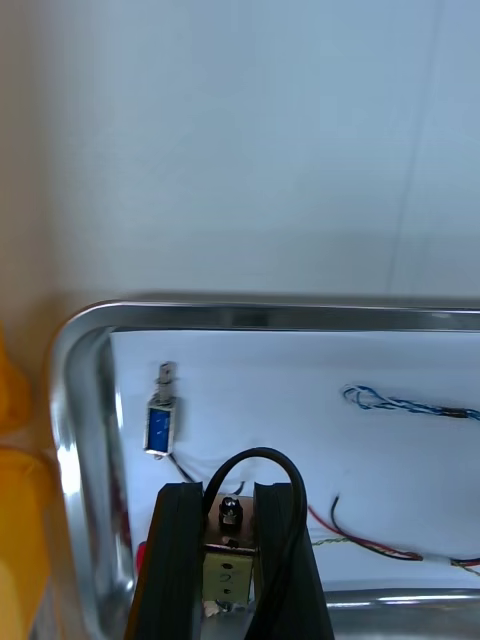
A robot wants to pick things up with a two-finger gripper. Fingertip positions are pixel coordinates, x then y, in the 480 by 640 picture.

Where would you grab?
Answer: [[127, 417], [193, 423]]

